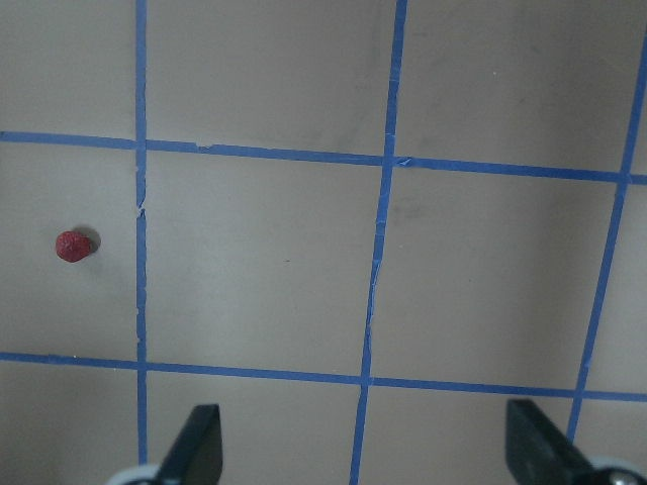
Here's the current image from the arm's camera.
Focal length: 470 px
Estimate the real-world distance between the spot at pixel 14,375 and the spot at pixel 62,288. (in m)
0.117 m
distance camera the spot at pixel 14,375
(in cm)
51.0 cm
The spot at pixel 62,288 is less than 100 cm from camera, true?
Yes
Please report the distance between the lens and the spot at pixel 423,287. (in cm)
48.9 cm
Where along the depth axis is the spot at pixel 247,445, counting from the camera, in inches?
20.7 in
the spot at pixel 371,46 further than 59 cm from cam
No
